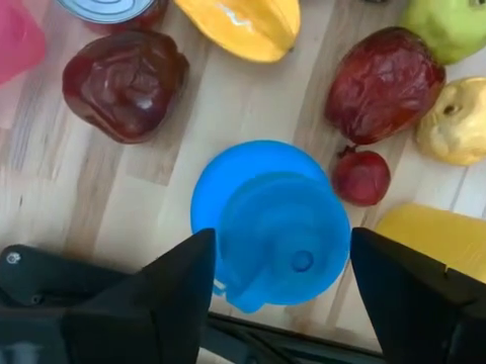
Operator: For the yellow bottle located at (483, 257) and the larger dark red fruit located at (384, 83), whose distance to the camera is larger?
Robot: larger dark red fruit
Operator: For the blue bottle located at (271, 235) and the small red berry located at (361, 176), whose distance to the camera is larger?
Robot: small red berry
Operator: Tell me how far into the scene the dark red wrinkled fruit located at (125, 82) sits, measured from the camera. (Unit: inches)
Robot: 8.1
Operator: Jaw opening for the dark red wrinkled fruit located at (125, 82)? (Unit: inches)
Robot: 2.6
